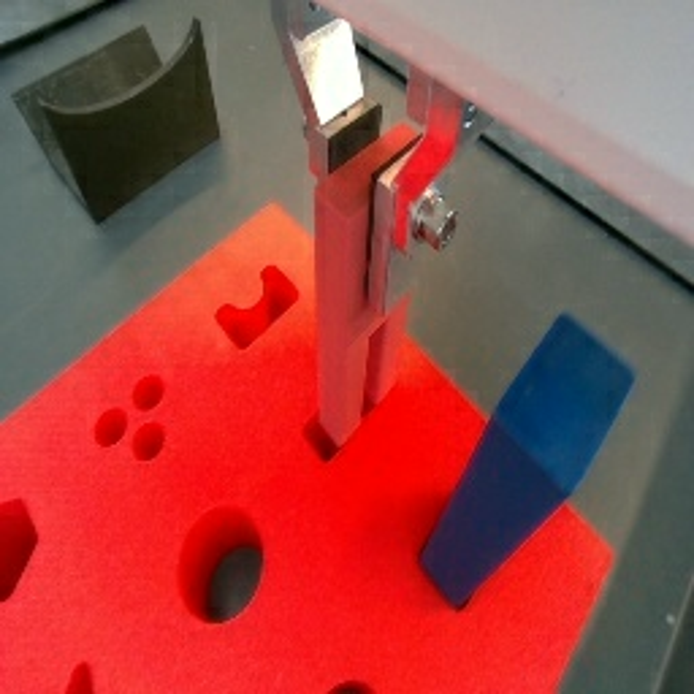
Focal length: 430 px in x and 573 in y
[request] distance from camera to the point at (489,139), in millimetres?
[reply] Approx. 373 millimetres
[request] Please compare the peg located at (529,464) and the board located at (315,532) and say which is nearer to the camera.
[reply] The peg
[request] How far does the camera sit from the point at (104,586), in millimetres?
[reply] Approx. 170 millimetres
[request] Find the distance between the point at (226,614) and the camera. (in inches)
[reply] Approx. 8.0 inches
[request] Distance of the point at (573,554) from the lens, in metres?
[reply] Approx. 0.180 metres
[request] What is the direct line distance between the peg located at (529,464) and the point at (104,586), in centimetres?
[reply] Approx. 16.6 centimetres
